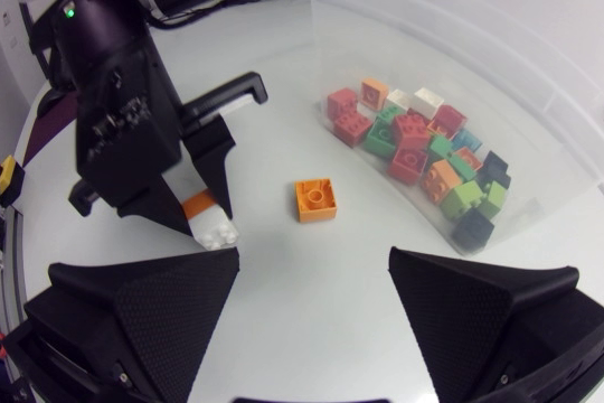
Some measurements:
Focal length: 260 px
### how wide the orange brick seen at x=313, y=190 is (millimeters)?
approx. 31 mm

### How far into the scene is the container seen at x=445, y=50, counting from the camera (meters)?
approx. 0.113 m

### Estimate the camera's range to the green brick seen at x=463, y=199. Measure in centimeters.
approx. 17.5 cm

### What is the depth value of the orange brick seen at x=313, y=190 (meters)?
approx. 0.221 m

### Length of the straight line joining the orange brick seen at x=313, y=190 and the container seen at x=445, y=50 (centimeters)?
approx. 15.2 cm

